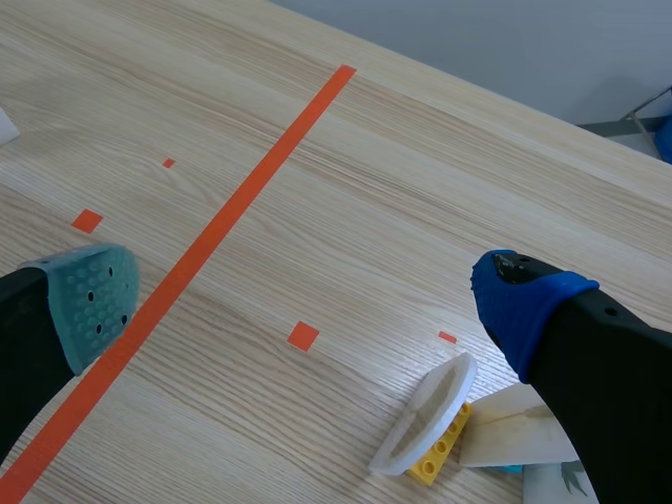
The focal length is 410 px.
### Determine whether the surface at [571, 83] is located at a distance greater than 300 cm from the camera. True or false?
false

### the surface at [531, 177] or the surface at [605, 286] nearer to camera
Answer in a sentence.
Between the surface at [531, 177] and the surface at [605, 286], the one closer to the camera is the surface at [605, 286].

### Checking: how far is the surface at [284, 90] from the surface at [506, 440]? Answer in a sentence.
A string stretched from the surface at [284, 90] to the surface at [506, 440] would measure 40.7 cm.

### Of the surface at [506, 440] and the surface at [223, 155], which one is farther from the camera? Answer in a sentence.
As for the surface at [223, 155] and the surface at [506, 440], the farther away is the surface at [223, 155].

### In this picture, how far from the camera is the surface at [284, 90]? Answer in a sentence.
In this image, the depth of the surface at [284, 90] is roughly 46.9 cm.

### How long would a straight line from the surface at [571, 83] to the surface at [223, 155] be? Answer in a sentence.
The real-world distance between the surface at [571, 83] and the surface at [223, 155] is approximately 130.2 cm.

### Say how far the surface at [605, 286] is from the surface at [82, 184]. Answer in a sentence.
The straight-line distance between the surface at [605, 286] and the surface at [82, 184] is 50.2 cm.

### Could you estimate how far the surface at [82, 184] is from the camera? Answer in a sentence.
The distance between the lens and the surface at [82, 184] is 37.4 cm.

